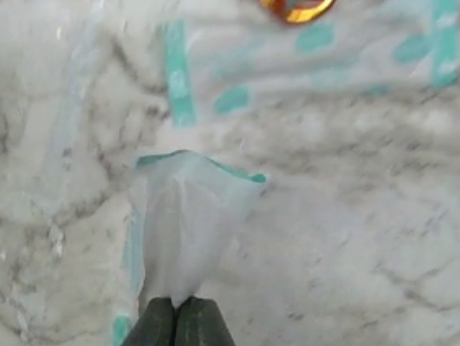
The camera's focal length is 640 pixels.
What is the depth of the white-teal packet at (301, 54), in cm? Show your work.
Physical size ≈ 8.7 cm
Endpoints: (167, 76), (458, 30)
Size in the image = √((458 − 167)² + (76 − 30)²) = 295 px
Depth = focal length × physical size ÷ size in the image = 640 × 8.7 ÷ 295 = 18.9 cm
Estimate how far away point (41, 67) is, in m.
0.195
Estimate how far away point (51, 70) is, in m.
0.195
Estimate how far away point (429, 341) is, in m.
0.217
